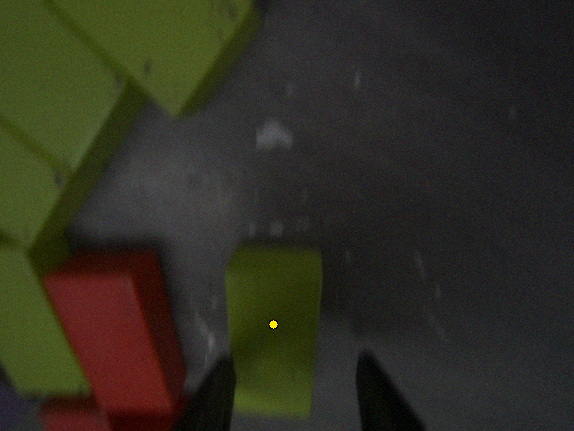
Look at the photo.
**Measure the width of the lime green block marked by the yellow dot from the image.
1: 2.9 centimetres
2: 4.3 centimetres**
1: 2.9 centimetres

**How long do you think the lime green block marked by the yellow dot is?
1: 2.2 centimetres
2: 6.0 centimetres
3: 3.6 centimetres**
2: 6.0 centimetres

